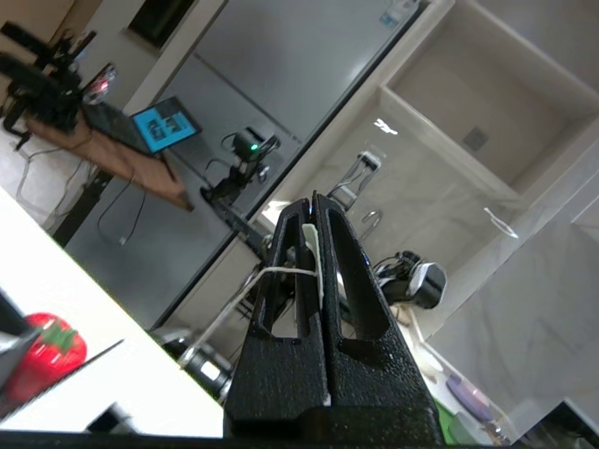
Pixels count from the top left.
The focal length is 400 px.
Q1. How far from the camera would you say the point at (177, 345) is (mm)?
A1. 1552 mm

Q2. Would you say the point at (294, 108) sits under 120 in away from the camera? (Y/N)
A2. Y

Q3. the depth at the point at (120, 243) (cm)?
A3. 173.7 cm

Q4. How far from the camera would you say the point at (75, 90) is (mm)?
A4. 1083 mm

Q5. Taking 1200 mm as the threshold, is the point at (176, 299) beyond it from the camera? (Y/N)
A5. Y

